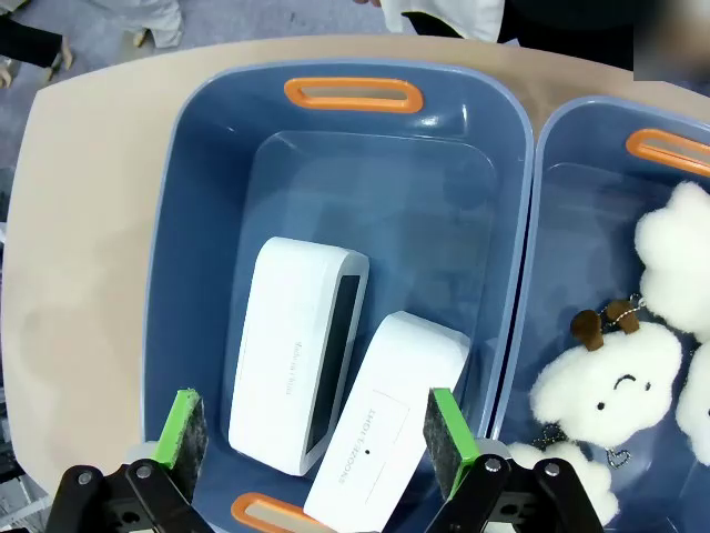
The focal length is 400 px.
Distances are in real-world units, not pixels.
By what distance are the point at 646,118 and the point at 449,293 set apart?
0.157m

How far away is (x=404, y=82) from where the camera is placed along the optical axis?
7.36 inches

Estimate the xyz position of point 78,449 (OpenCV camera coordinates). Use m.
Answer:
(-0.358, 0.225, 0.398)

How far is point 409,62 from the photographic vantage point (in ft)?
0.562

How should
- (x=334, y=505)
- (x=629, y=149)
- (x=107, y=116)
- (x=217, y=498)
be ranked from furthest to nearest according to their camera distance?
1. (x=107, y=116)
2. (x=217, y=498)
3. (x=334, y=505)
4. (x=629, y=149)

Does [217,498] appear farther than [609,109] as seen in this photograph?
Yes

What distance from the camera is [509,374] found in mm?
162

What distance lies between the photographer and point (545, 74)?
0.236m

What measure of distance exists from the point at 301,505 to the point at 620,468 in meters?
0.227

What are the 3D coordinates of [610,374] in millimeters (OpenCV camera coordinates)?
(140, 55, 187)

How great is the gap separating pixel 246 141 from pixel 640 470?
1.216ft

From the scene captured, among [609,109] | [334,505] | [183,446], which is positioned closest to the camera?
[183,446]

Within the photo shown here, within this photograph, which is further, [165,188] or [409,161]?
[409,161]

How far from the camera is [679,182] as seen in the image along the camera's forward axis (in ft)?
0.610

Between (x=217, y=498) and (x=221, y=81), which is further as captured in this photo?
(x=217, y=498)

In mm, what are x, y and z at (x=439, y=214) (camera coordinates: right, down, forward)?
(53, -38, 251)

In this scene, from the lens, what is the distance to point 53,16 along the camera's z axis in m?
1.744

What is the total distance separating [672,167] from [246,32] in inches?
56.94

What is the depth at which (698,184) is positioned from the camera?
179 mm

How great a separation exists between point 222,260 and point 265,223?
41mm

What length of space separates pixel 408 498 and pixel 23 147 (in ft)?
2.115

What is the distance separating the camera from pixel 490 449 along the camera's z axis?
9.7 centimetres

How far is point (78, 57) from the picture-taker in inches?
63.07
